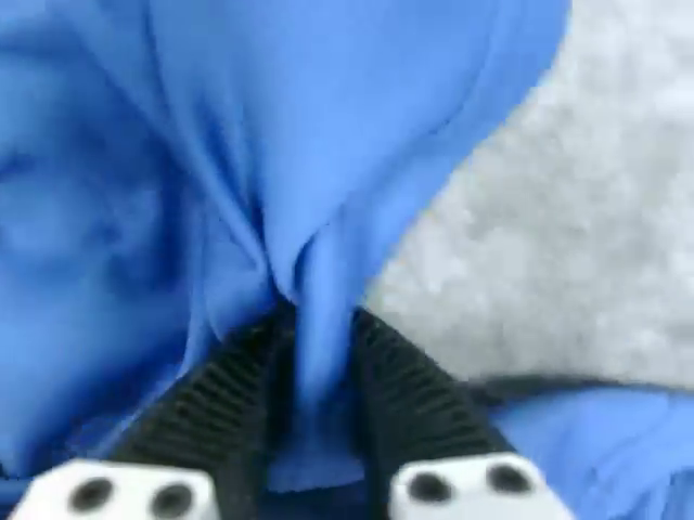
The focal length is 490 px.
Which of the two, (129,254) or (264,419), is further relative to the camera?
(129,254)

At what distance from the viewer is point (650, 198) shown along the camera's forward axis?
10.6 cm

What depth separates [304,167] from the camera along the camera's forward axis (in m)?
0.100

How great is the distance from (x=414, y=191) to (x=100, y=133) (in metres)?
0.069

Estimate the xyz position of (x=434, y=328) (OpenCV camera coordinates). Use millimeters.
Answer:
(25, 20, 130)

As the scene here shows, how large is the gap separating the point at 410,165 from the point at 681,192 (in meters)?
0.058

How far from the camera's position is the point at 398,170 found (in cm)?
10.3

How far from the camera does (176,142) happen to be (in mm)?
106

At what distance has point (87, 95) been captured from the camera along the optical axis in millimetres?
104

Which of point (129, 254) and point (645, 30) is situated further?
point (129, 254)

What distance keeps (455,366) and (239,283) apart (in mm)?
64

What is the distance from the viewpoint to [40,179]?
0.355 ft

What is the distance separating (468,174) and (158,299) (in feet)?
0.263

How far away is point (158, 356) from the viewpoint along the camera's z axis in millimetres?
129

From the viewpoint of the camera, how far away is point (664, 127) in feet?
0.322

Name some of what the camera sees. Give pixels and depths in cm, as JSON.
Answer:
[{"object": "blue shirt", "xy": [324, 163], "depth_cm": 9.9}]

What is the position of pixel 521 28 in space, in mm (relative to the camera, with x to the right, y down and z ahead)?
(33, -41, 90)
